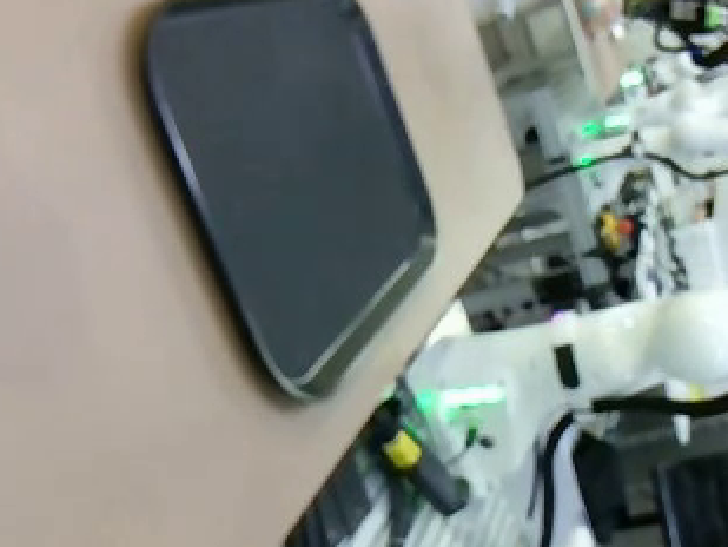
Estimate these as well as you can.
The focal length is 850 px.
**Question:** Which one is closer up, the point at (50, 446) or the point at (380, 496)?
**Answer:** The closer one is the point at (50, 446).

**Question:** How far off is the point at (637, 201) from whoever took this picture? In cm, please.
**Answer:** Maybe 287.1 centimetres.

**Question:** Can you measure the point at (637, 201) to the point at (380, 496)? In cm, please.
**Answer:** It comes to 224.7 centimetres.

**Question:** Can you measure the point at (658, 347) to the point at (151, 208)? In cm, please.
**Answer:** Looks like 68.1 centimetres.

